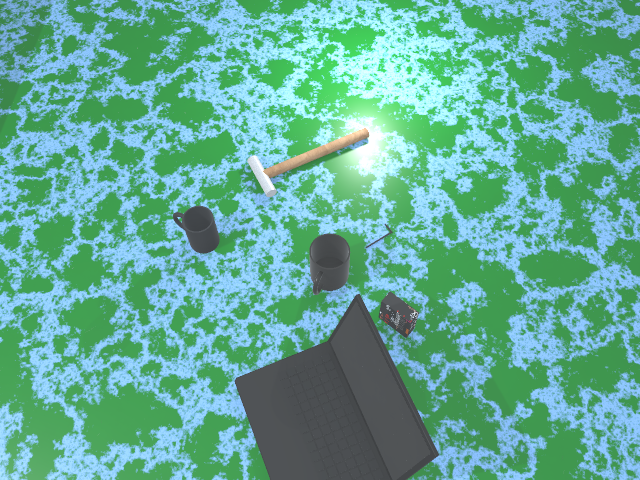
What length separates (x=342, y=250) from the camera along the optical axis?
1.40 meters

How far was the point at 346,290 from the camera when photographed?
4.625ft

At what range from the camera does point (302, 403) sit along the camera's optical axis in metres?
1.28

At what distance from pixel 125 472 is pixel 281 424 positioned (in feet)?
1.00

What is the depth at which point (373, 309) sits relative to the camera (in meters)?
1.39

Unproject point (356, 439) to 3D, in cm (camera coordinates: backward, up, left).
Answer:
(-124.5, -38.2, -7.0)

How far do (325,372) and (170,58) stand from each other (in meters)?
0.96

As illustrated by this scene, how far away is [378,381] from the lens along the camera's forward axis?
117.8 centimetres

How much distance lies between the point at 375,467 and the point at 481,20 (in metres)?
1.24

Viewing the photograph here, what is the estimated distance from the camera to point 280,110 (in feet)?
5.43

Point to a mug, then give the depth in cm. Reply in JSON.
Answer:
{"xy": [199, 222], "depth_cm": 146.1}

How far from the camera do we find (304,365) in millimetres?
1316

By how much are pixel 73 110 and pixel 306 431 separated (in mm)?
1011

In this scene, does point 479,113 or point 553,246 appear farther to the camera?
point 479,113

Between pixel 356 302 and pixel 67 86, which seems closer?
pixel 356 302

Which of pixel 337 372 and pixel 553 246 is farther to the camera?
pixel 553 246

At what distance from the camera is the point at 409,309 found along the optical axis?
1.29 m

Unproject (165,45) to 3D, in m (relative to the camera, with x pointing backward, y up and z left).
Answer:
(-1.770, 0.530, 0.421)

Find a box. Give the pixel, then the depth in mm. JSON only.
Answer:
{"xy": [398, 314], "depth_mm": 1292}
